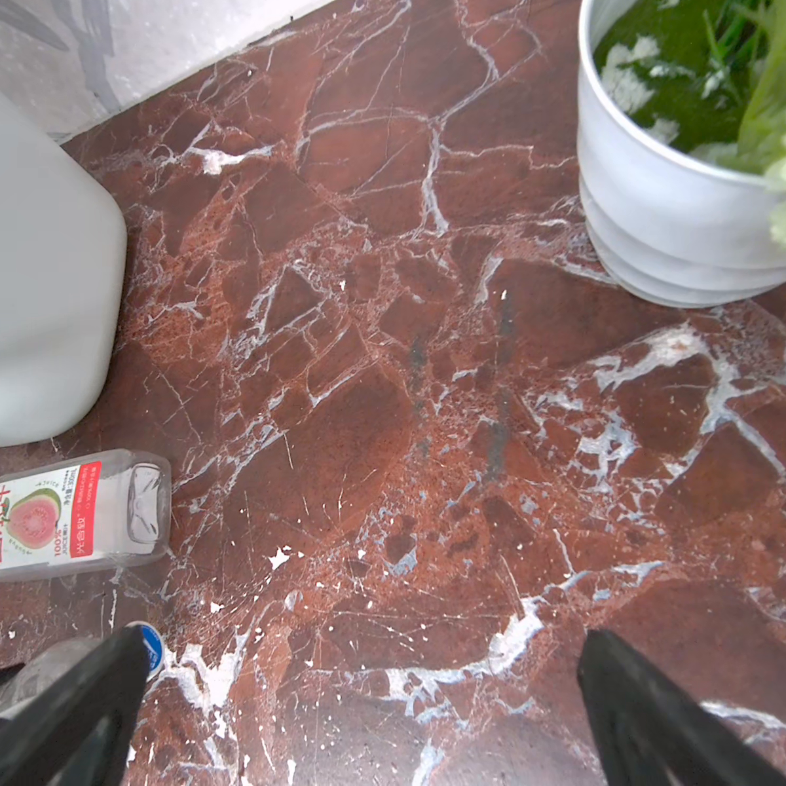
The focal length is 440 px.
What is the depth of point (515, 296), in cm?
25.2
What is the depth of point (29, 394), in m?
0.28
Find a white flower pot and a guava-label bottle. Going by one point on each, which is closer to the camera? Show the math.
White flower pot: pixel (676, 214), depth ≈ 14.5 cm
Guava-label bottle: pixel (69, 517), depth ≈ 26.1 cm
Comparison: 14.5 < 26.1
Closer: white flower pot
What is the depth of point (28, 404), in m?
0.28
